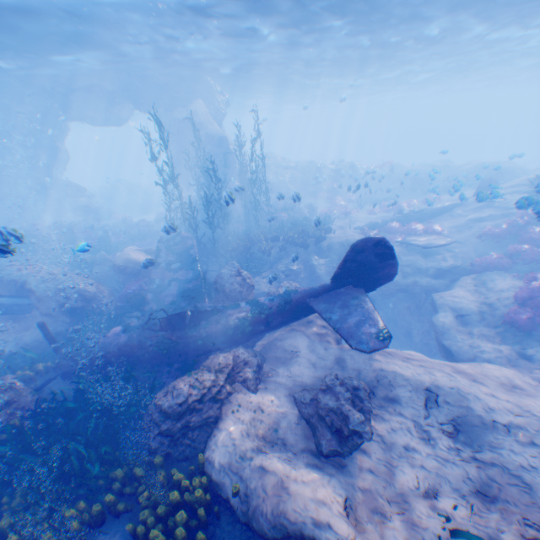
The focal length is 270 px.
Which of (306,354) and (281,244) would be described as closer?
(306,354)

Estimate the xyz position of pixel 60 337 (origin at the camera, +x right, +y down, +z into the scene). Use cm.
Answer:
(-847, 271, 1091)

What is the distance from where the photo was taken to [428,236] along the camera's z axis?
16266 millimetres

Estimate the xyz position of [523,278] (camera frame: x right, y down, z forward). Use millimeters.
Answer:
(11144, 352, 11867)

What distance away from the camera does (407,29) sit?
18.8 m

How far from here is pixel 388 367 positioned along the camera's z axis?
22.0ft

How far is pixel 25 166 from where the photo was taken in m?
24.5

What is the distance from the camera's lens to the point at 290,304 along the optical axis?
26.2 ft

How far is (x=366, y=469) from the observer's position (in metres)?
5.10

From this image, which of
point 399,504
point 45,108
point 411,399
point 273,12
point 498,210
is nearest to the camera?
point 399,504

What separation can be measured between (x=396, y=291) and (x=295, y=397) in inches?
427

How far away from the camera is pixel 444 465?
5.09m

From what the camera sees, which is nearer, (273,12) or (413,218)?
(273,12)

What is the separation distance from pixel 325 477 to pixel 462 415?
3.21 meters

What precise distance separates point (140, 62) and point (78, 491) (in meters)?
25.6

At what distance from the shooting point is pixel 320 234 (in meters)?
17.3

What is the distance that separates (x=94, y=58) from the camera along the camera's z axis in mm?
18766

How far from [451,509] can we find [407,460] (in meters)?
0.87

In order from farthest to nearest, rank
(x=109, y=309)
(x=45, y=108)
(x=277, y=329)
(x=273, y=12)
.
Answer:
(x=45, y=108)
(x=273, y=12)
(x=109, y=309)
(x=277, y=329)

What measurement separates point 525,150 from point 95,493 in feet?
329

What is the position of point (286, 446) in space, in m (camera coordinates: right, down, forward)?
(0.33, 3.54, 5.41)

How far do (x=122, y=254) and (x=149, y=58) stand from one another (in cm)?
1602

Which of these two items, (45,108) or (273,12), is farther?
(45,108)
